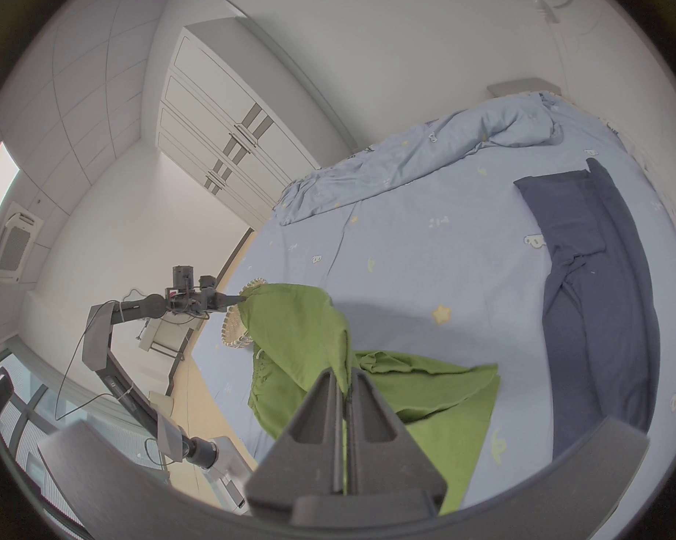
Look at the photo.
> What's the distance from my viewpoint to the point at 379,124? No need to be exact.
4 feet
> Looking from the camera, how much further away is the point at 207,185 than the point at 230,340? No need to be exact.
4 feet
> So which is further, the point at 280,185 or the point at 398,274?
The point at 280,185
